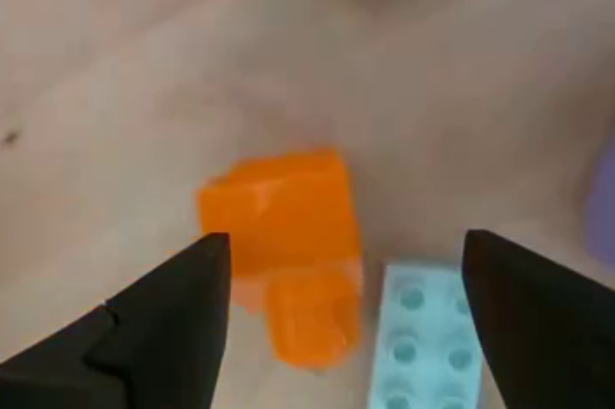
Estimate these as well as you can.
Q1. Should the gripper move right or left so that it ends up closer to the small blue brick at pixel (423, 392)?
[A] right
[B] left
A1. A

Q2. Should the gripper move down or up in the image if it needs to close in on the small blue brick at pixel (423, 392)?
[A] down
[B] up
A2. A

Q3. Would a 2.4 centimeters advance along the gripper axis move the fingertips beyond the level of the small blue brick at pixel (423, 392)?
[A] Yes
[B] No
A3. B

